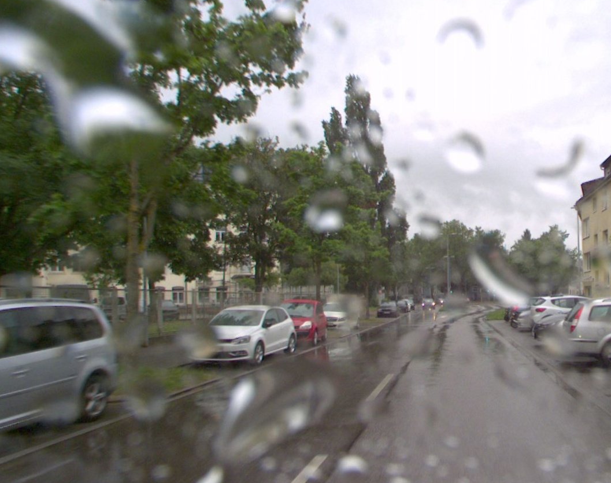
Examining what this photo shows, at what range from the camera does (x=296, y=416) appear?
738 cm

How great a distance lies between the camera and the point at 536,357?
1270cm

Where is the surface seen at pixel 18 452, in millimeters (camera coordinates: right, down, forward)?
(-2985, 2294, 6854)

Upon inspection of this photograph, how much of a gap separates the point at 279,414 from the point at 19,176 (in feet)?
34.8

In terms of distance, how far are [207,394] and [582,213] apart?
122ft

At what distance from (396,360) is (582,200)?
111 feet

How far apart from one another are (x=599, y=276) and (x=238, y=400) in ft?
107

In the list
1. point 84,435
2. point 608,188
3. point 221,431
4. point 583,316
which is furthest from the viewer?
point 608,188

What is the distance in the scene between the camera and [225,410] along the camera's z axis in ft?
45.2

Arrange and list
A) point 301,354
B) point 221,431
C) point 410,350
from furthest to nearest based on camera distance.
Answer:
point 301,354 → point 410,350 → point 221,431

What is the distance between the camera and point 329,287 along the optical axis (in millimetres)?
54316

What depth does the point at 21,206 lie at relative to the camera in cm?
1944

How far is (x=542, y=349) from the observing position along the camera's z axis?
14.4m

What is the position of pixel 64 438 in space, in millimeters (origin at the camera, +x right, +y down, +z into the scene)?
(-2807, 2390, 7563)

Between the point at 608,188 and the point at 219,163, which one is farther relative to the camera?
the point at 608,188

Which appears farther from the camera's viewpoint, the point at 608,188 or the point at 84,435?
the point at 608,188

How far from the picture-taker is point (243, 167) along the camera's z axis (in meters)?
16.4

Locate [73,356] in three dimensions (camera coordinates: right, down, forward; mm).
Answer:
(-2819, 1479, 7983)

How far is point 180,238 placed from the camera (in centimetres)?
3396

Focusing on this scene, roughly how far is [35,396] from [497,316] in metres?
31.2

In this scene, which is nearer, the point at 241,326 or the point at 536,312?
the point at 241,326

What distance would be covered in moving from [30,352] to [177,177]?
6.82m

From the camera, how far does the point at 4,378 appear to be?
6.86m
